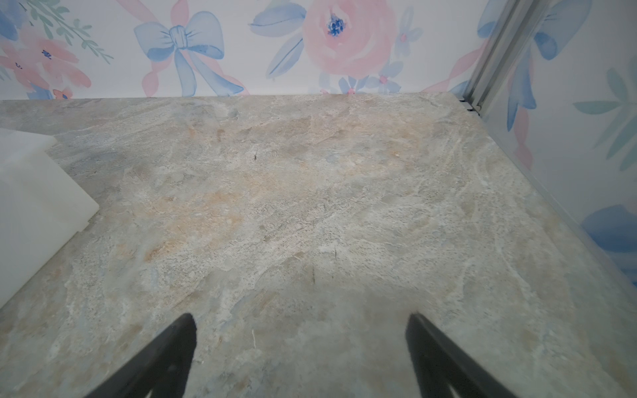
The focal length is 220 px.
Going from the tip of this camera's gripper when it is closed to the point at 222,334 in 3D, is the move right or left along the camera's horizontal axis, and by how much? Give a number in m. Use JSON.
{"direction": "left", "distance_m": 0.062}

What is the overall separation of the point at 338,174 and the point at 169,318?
0.653 ft

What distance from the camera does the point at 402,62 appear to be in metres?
0.375

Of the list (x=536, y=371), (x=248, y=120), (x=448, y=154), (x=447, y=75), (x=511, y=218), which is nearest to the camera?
(x=536, y=371)

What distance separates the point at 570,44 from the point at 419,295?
32.9 cm

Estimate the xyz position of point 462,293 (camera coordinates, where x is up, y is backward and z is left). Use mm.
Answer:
(-68, -171, -117)

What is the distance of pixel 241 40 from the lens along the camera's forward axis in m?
0.368

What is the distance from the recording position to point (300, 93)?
1.322 ft

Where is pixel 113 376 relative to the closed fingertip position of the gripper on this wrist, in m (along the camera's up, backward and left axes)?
(0.004, 0.033, 0.056)

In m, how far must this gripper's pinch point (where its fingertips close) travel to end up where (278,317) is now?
0.076

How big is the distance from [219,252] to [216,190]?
0.077m

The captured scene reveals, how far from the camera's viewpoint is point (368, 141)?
11.79 inches

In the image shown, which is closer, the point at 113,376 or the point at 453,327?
the point at 113,376

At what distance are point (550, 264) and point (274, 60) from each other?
43.0 cm

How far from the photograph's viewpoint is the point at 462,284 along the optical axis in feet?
0.576

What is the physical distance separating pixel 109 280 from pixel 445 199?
317mm

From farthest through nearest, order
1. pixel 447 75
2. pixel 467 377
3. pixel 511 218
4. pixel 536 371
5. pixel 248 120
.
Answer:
pixel 447 75, pixel 248 120, pixel 511 218, pixel 536 371, pixel 467 377

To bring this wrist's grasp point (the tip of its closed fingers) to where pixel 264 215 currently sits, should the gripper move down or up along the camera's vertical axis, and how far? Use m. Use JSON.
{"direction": "up", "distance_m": 0.035}

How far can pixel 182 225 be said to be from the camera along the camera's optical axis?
0.721 ft

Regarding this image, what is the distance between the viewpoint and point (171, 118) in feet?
1.168

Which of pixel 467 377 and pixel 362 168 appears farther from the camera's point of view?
pixel 362 168

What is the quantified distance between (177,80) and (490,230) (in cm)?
50.7

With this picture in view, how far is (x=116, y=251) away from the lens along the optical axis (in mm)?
203

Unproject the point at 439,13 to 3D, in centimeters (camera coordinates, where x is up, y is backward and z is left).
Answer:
(25.8, -33.3, -19.3)

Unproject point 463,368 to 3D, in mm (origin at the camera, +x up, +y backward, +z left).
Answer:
(-46, -64, -44)

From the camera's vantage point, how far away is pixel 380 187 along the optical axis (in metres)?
0.246

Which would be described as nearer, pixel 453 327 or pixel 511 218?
pixel 453 327
